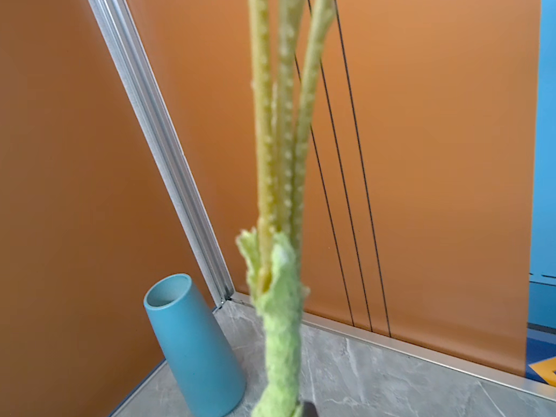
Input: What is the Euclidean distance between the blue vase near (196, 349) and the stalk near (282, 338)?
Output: 0.489 meters
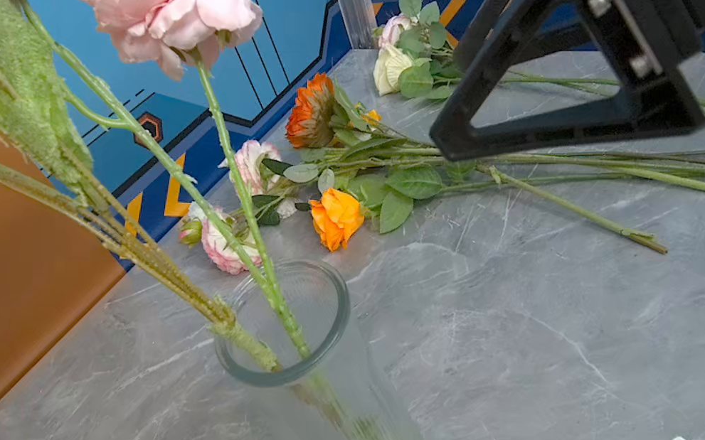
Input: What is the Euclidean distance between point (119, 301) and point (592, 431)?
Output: 0.521 meters
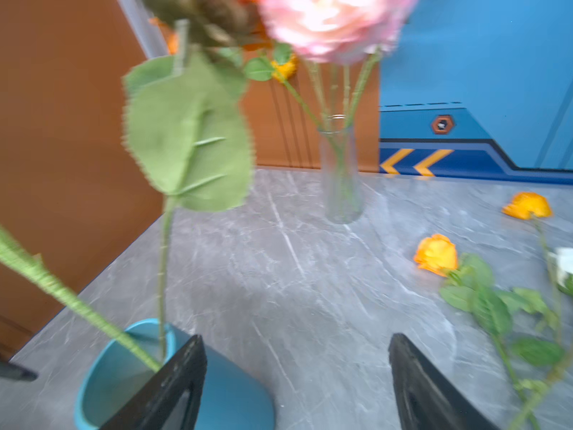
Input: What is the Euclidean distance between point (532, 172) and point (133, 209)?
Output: 1.006 meters
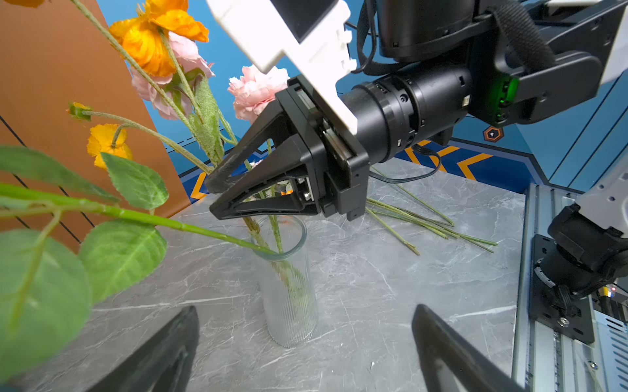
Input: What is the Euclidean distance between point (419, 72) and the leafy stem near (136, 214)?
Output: 0.203 meters
